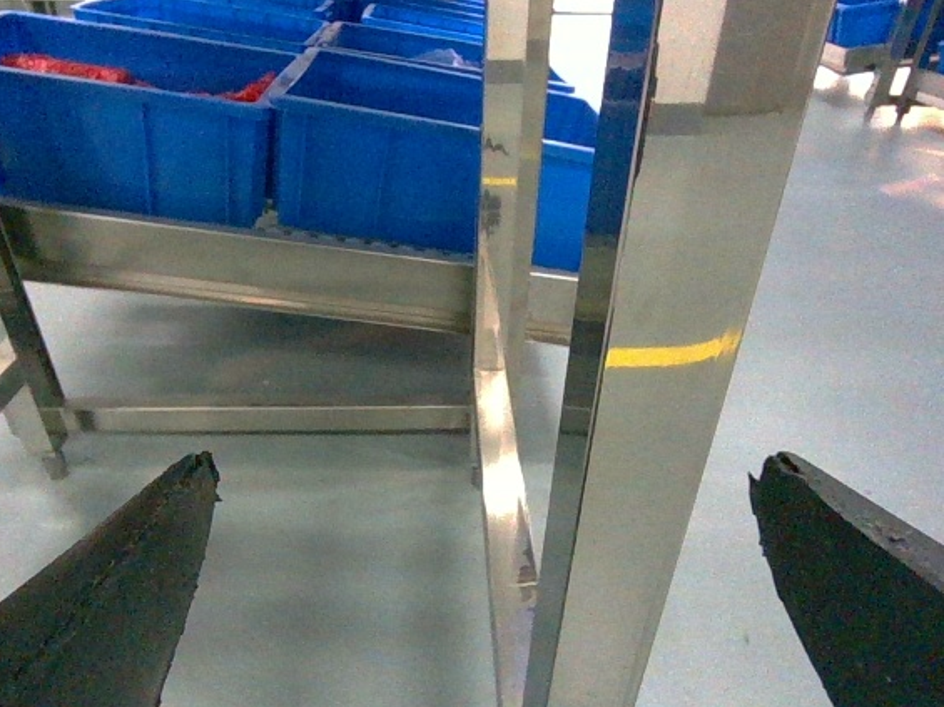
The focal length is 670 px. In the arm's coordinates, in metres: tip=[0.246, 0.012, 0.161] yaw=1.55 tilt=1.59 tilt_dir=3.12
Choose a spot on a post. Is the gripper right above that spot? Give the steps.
Post: at (635, 310)
Where the gripper would land: below the picture
Offset right in the picture ≈ 0.049 m
Offset up in the picture ≈ 0.085 m
Picture right, in the arm's axes = (cos(yaw), sin(yaw)) = (cos(1.55), sin(1.55)) = (0.021, 1.000)
Picture up, in the arm's axes = (-sin(yaw), cos(yaw)) = (-1.000, 0.021)
Move = offset right * picture right + offset up * picture up = 0.049 * (0.021, 1.000) + 0.085 * (-1.000, 0.021) = (-0.084, 0.051) m
New position = tip + move = (0.246, 0.012) + (-0.084, 0.051) = (0.162, 0.063) m
Length of the move = sqrt((-0.084)^2 + 0.051^2) = 0.098 m
Lined up (within 0.02 m)? 0.098 >= 0.02, so no
